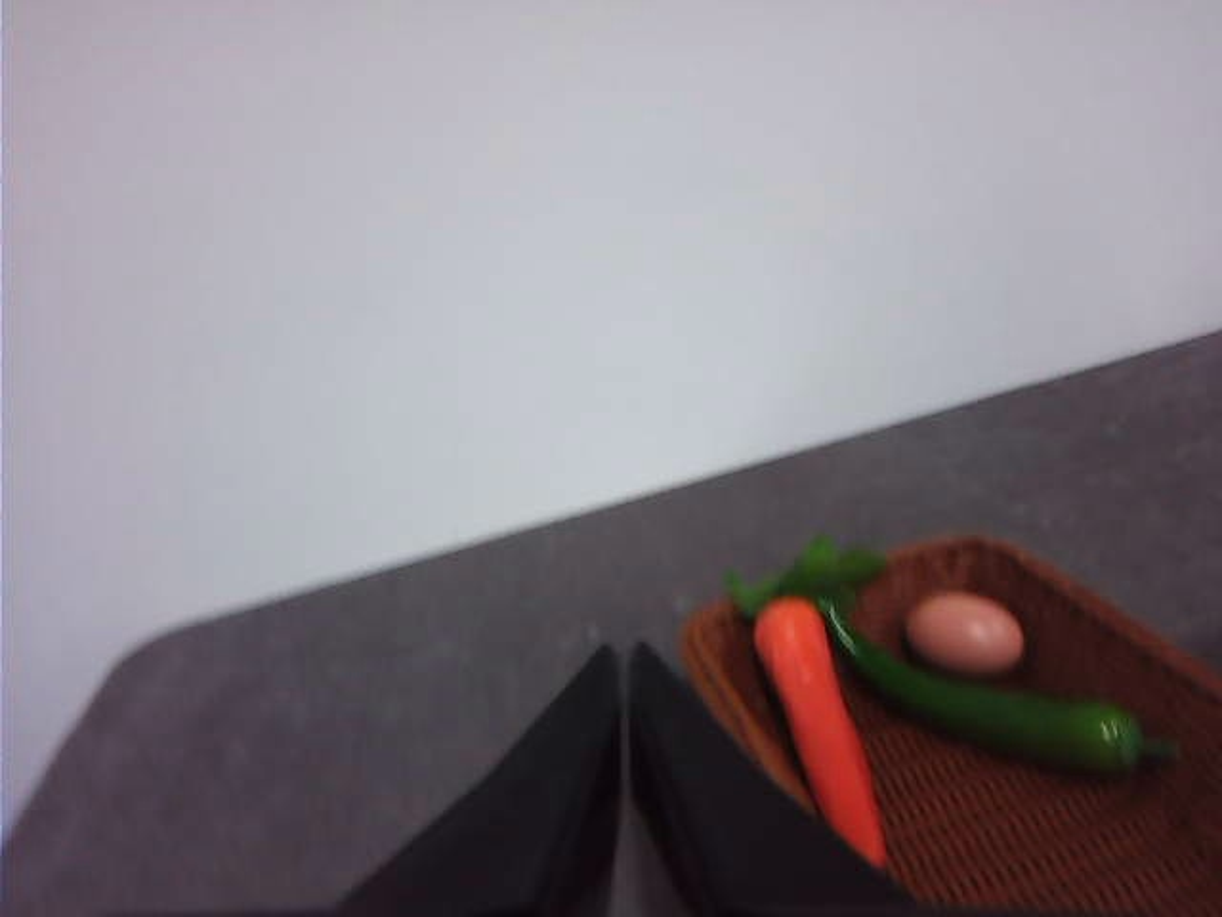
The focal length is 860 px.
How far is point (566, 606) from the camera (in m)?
0.646
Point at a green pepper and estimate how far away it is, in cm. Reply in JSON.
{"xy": [993, 711], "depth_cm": 40.4}
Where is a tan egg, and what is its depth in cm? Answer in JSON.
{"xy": [965, 635], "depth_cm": 44.8}
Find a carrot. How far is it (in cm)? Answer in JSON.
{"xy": [821, 719], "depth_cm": 40.6}
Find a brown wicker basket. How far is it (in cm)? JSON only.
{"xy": [1070, 803], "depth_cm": 37.9}
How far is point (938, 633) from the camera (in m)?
0.456
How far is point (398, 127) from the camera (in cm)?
65.3
